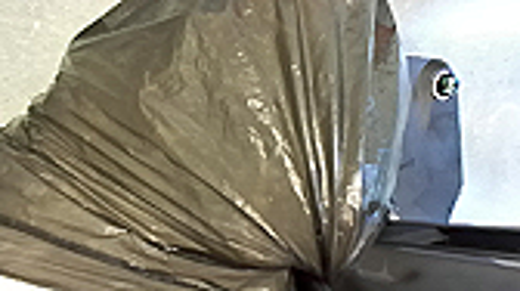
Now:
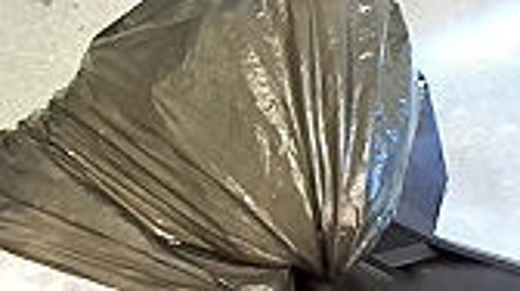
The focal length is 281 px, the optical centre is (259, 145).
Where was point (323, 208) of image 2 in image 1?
moved
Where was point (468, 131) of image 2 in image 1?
[480, 120]
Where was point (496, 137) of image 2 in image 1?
[507, 128]
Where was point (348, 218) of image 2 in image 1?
moved
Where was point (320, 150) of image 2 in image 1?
moved
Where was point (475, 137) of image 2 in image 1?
[485, 127]
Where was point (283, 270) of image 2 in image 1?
moved
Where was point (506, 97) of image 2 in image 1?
out of view
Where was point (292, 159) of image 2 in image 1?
moved
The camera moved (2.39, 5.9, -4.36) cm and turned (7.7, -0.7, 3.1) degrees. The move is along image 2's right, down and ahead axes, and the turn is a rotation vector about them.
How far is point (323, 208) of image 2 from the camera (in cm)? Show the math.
In image 1: it moved, so can't triangulate
Estimated depth ≈ 12.2 cm
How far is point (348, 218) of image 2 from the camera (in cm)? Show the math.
In image 1: it moved, so can't triangulate
Estimated depth ≈ 12.2 cm
